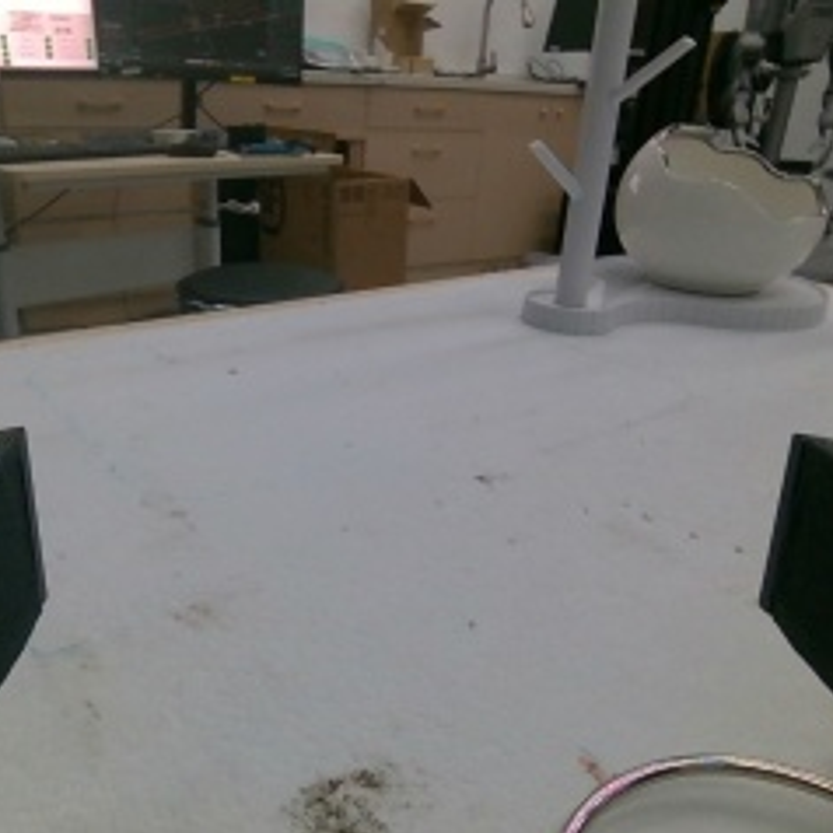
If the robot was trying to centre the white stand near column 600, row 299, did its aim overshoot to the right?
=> no
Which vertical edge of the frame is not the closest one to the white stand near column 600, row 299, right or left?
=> left
